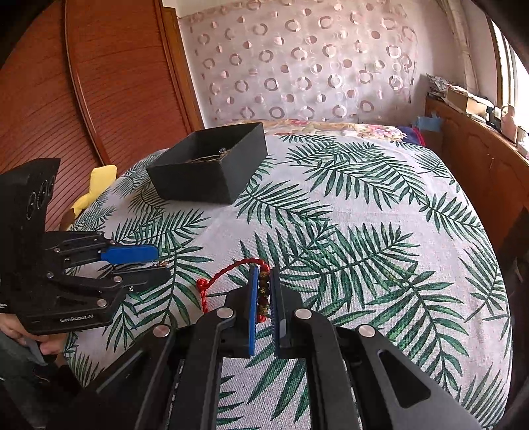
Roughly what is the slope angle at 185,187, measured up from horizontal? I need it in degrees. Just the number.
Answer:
89
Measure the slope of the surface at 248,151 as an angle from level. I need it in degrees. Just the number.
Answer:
89
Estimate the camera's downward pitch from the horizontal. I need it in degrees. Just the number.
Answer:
40
